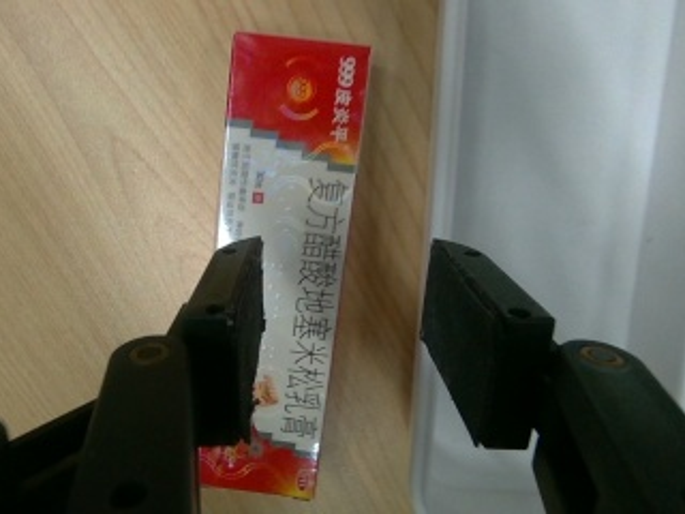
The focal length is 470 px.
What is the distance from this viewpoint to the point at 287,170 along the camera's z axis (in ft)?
0.444

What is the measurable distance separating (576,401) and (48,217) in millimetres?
167

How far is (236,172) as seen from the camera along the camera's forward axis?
13.5 centimetres

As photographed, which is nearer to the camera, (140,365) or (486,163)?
(140,365)

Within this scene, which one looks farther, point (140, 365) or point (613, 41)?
point (613, 41)

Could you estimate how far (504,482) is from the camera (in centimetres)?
18.1

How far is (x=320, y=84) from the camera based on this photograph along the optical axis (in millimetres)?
131

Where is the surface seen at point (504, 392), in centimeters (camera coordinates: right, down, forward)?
(2.5, 2.2, 7.6)

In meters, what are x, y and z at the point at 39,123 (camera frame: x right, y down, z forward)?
(-0.105, -0.047, 0.152)

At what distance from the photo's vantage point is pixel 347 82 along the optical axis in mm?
130

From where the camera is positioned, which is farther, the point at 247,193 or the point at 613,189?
the point at 613,189

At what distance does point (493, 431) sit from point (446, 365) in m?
0.017

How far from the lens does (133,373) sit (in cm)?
6.2

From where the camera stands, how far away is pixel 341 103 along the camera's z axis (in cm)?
13.2

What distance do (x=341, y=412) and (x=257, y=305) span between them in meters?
0.089

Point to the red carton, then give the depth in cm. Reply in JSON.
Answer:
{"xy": [302, 161], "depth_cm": 13.5}

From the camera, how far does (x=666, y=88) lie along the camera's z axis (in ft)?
0.535

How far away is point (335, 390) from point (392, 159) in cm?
8.6
